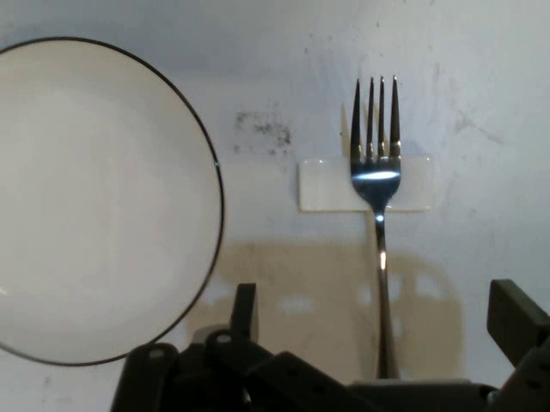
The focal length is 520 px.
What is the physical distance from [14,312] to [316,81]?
0.228 metres

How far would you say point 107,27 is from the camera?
31.1 cm

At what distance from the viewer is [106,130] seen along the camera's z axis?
0.312m

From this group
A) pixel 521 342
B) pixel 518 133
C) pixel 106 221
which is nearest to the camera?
pixel 521 342

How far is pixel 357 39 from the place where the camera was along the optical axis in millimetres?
297

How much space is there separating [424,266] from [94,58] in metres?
0.224

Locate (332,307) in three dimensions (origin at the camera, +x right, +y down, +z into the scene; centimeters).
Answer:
(3.3, 6.0, 30.5)

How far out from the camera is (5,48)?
0.973 feet

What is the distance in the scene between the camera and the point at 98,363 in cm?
30.2

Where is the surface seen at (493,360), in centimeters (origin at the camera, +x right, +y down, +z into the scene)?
(12.3, 8.8, 29.7)

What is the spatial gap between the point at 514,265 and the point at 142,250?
0.704 ft

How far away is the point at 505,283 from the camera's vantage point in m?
0.164

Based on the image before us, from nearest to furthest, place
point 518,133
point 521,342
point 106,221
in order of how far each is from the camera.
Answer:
1. point 521,342
2. point 518,133
3. point 106,221

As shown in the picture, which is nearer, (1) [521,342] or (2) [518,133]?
(1) [521,342]

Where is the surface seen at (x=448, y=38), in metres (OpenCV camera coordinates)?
(0.096, -0.093, 0.291)

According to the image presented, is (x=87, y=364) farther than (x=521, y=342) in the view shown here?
Yes

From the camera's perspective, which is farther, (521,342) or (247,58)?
(247,58)

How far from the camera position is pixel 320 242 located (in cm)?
30.4

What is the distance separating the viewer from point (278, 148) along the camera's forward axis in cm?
30.4

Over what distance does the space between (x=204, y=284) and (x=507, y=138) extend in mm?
187

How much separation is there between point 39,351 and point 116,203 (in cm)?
9.7

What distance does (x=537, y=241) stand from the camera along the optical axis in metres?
0.291

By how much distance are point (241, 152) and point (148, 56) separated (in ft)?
0.260
